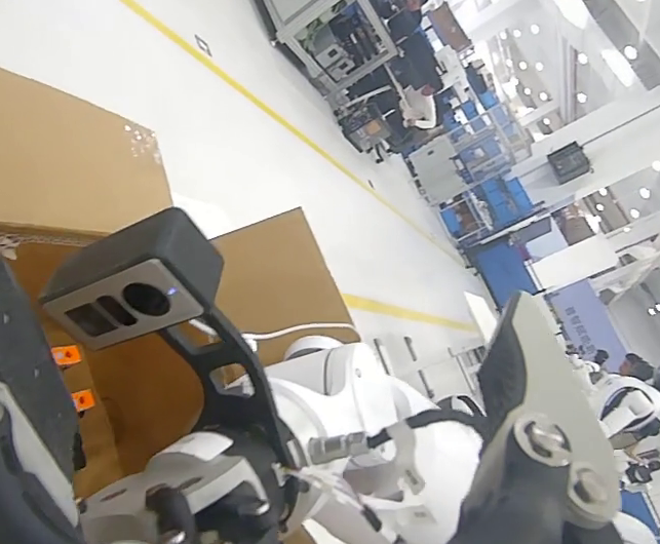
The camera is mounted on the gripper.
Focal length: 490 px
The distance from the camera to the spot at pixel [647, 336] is twenty-five feet.
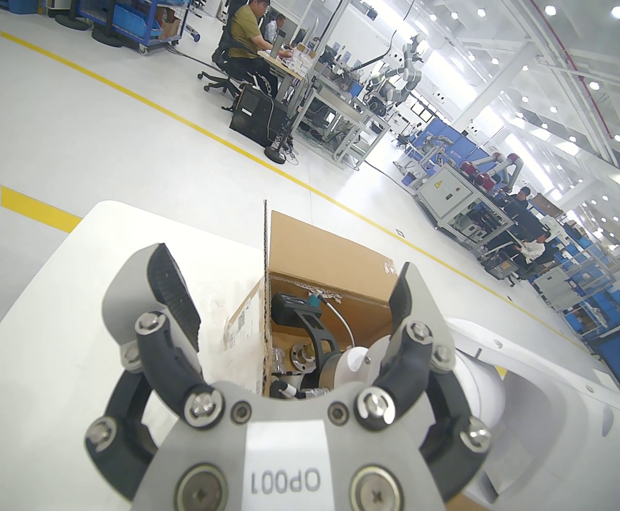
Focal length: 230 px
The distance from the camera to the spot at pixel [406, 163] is nineteen feet.
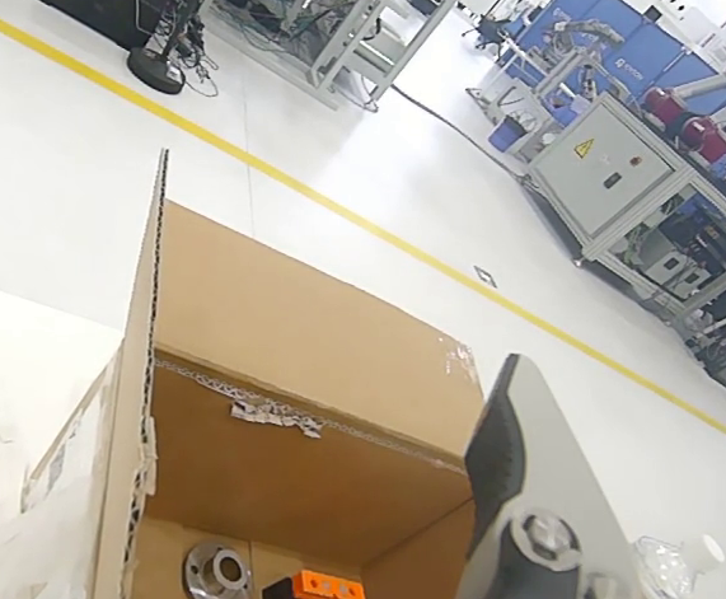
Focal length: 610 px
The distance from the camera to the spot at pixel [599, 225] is fifteen feet.
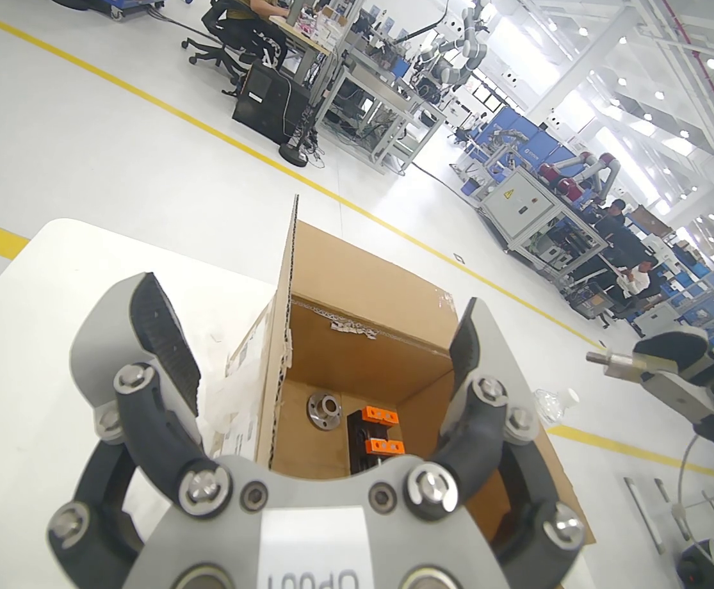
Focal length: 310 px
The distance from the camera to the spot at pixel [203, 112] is seven feet.
